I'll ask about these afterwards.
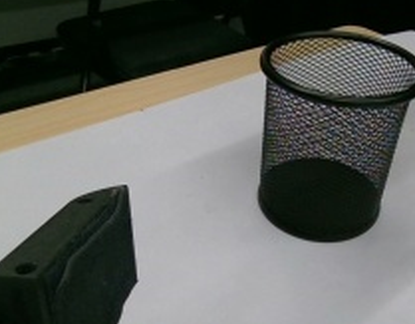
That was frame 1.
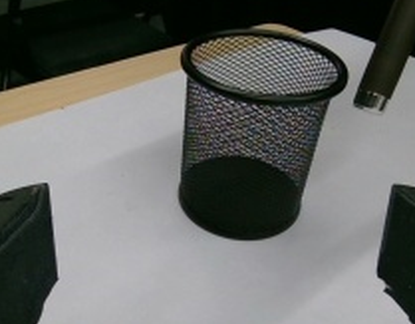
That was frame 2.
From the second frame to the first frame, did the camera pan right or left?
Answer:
left
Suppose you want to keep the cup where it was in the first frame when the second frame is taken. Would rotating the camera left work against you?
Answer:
no
